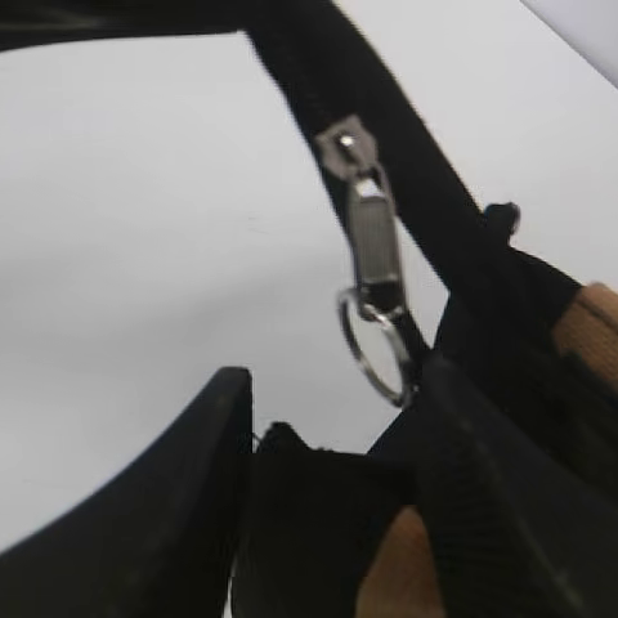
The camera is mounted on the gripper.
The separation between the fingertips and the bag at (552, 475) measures 4.8 cm.
